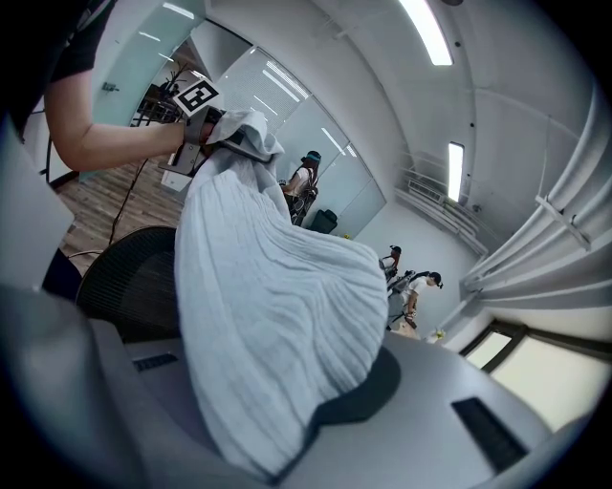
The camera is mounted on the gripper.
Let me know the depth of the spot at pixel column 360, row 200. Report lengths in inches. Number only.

134.7

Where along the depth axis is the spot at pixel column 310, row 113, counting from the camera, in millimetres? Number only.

1815

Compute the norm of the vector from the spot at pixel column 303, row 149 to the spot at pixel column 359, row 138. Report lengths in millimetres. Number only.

1160

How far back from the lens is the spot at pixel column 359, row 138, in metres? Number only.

2.344

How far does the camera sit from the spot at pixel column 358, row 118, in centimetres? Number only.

207.7

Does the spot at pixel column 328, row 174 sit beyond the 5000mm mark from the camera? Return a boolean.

False

